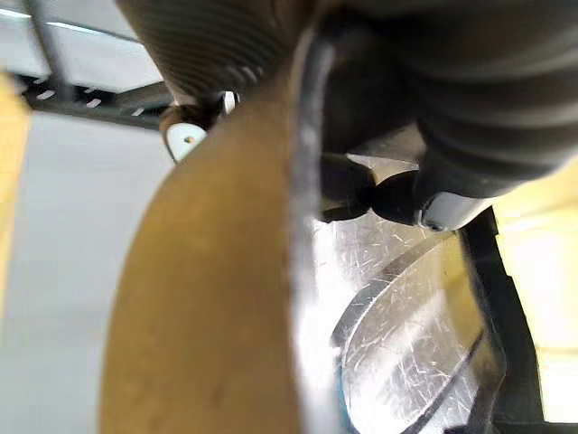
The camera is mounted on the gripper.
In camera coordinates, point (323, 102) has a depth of 6.8 centimeters.
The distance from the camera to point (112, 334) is 7.0 centimeters.
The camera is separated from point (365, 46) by 5.2 centimeters.
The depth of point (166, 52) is 6.6 centimeters.
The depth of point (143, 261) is 7.2 centimeters.
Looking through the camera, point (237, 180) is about 6.4 centimeters away.
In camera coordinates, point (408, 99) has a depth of 6.0 centimeters.
